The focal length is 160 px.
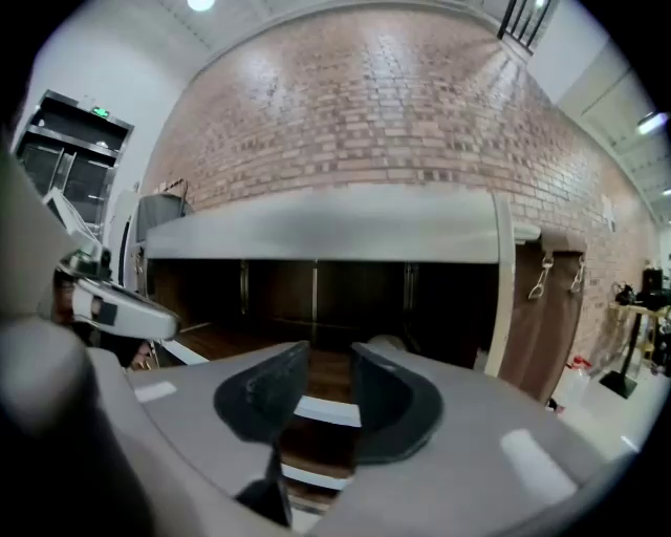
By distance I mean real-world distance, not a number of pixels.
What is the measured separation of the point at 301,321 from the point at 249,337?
222mm

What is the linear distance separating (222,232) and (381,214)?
0.711 ft

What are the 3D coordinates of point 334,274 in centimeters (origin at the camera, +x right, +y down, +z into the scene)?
(1.0, 3.4, 60.9)

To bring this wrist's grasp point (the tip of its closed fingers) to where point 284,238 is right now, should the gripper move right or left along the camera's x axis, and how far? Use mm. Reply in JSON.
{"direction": "left", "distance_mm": 49}

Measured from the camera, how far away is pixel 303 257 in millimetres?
174

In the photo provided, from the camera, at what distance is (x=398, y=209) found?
0.497 ft

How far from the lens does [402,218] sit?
0.151 metres

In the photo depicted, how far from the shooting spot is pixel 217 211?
0.682ft

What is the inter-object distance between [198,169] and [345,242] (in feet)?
5.193

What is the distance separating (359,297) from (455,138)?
90.0 centimetres

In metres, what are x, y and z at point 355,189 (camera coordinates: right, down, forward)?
(0.025, -0.082, 0.161)

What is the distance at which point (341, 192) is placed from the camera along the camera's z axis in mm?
164

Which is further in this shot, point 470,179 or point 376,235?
point 470,179

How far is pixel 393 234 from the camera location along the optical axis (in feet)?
0.503

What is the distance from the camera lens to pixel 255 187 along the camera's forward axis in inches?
31.66

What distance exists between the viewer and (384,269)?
0.573 meters

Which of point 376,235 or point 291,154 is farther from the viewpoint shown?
point 291,154

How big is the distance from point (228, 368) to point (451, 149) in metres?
0.989

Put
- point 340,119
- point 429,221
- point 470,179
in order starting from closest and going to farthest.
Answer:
1. point 429,221
2. point 470,179
3. point 340,119

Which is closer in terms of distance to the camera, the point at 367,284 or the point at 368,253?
the point at 368,253

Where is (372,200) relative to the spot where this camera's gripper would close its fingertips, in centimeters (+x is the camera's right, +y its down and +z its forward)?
(4.9, -12.1, 5.1)

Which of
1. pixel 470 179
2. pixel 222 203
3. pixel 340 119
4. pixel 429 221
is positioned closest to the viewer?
pixel 429 221

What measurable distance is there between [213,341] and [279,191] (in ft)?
2.387

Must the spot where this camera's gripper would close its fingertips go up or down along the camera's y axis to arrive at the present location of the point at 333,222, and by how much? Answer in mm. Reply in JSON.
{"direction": "up", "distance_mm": 99}

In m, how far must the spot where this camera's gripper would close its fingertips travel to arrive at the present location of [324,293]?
0.512

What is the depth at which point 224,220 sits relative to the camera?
20.4 centimetres

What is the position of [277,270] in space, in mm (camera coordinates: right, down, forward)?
(-238, 20, 666)
